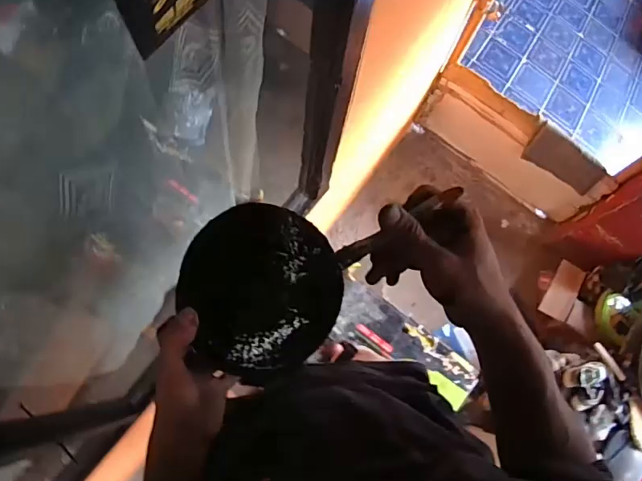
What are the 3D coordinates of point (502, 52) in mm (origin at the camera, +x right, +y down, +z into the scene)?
(829, -829, 2019)

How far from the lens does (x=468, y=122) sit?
1.728 metres

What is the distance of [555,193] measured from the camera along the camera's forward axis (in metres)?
1.710

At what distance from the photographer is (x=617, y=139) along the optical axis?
2011 mm

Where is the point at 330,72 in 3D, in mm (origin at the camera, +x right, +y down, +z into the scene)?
(12, -212, 602)

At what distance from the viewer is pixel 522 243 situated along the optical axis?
1901 mm

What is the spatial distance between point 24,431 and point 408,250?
19.01 inches

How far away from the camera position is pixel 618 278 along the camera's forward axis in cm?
159.9

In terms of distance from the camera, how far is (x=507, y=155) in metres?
1.739

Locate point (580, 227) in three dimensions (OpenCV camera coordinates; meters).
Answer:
(0.964, -0.020, 1.669)

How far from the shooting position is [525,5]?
209.6 cm

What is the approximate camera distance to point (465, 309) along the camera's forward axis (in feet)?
1.195

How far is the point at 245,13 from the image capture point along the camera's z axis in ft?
1.463

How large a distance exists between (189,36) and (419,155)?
159.1cm
